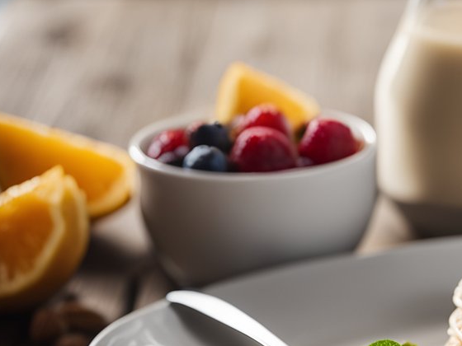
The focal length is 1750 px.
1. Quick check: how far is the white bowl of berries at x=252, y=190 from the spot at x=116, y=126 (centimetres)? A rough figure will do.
about 23 centimetres
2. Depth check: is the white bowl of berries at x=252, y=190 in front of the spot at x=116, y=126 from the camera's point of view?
yes
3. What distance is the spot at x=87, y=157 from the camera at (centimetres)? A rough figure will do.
about 75 centimetres
